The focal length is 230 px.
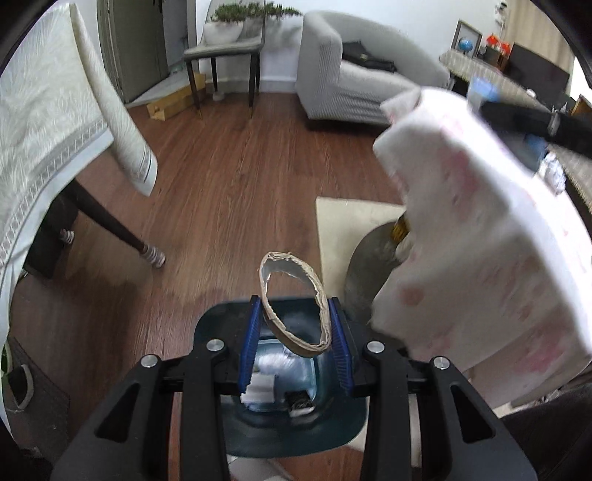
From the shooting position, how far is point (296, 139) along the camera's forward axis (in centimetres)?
100.0

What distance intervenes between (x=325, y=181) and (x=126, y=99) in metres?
2.000

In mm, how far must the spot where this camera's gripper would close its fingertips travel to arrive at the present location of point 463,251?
130

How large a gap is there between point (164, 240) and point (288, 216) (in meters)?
0.420

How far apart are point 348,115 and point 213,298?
0.957 metres

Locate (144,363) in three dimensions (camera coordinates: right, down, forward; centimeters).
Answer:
(-5.2, 4.1, 5.9)

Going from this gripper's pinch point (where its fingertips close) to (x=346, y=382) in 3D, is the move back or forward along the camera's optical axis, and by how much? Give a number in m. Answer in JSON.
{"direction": "back", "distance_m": 0.061}

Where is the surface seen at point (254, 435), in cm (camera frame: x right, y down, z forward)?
(-8.4, 40.2, 35.0)

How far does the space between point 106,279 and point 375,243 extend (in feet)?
2.750

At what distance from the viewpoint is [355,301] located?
466mm

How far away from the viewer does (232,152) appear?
0.915m

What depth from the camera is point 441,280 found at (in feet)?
0.526

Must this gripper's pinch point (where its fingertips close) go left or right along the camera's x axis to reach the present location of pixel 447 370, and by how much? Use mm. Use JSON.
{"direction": "right", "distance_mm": 54}

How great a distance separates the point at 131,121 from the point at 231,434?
0.632m

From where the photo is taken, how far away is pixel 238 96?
1277mm

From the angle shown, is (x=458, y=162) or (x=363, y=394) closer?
(x=363, y=394)

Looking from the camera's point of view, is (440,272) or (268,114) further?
(268,114)

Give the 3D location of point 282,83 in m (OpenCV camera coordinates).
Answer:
(-0.083, -1.133, 1.299)

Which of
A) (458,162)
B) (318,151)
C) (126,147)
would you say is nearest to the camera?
(458,162)

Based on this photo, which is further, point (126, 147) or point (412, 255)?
point (126, 147)

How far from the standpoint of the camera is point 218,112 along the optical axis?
1137 millimetres

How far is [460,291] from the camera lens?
0.504 feet

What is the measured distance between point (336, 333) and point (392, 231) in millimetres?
528

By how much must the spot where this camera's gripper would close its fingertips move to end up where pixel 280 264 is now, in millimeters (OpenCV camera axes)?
(-8, -22, 17)

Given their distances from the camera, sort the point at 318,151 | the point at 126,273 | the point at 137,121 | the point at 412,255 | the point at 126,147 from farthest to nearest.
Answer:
the point at 137,121 → the point at 318,151 → the point at 126,273 → the point at 126,147 → the point at 412,255

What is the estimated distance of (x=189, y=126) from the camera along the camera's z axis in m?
1.044

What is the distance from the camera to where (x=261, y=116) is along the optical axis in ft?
3.669
